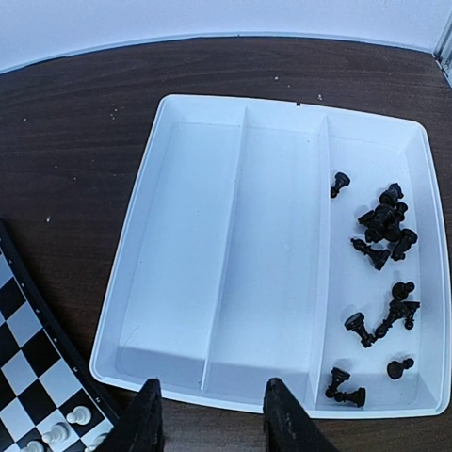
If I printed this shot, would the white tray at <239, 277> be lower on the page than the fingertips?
no
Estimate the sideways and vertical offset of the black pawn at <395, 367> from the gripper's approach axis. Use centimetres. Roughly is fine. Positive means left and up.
[-15, -10]
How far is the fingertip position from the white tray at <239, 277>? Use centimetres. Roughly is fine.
17
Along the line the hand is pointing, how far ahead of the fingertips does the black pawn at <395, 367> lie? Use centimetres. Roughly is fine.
8
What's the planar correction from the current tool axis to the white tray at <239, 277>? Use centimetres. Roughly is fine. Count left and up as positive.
[-2, -6]
